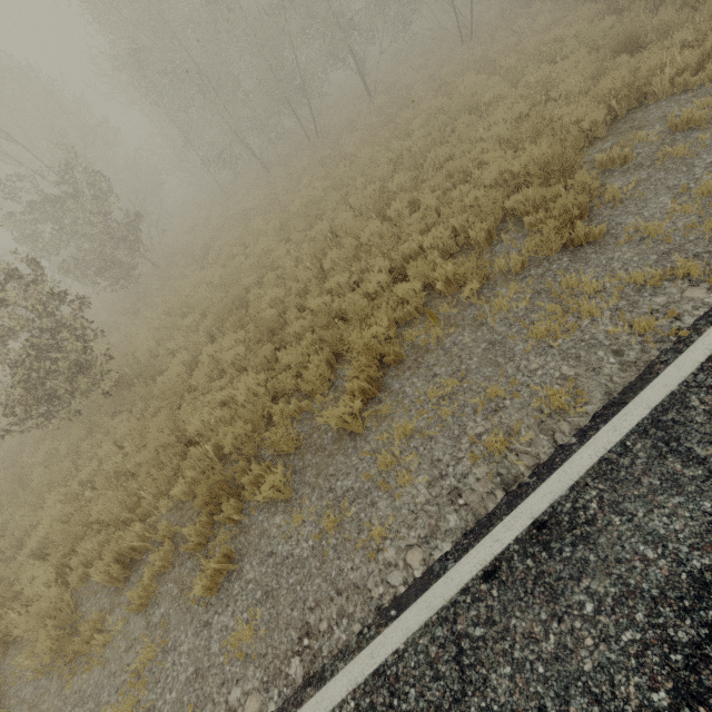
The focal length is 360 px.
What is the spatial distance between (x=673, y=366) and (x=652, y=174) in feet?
12.2

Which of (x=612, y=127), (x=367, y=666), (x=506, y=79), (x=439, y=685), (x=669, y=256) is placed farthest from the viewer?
(x=506, y=79)

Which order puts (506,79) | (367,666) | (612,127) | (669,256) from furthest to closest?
(506,79) > (612,127) > (669,256) > (367,666)

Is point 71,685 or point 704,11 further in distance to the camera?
point 704,11

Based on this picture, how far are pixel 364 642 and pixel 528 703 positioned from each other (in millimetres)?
1316

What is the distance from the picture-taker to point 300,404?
554 cm

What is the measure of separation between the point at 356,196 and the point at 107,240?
38.1 feet

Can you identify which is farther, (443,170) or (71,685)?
(443,170)

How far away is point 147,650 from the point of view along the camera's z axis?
4.11 metres

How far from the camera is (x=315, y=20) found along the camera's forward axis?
20.9 meters

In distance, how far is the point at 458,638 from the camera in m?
2.74

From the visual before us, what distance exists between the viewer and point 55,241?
15258mm

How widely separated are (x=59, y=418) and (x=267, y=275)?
5902mm

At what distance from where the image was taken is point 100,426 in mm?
8812

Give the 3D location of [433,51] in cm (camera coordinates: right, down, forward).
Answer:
(393, -1545, 1808)

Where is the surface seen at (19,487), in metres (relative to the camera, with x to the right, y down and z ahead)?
(-8.47, 3.32, 8.96)

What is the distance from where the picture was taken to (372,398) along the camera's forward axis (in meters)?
5.08

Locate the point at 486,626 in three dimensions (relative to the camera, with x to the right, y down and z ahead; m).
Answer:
(0.99, 2.05, 2.70)

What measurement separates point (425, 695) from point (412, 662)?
0.69ft

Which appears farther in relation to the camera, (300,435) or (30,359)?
(30,359)

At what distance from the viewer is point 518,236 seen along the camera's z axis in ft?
19.1

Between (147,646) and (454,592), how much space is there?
3.85 meters

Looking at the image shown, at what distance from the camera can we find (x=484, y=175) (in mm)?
7242
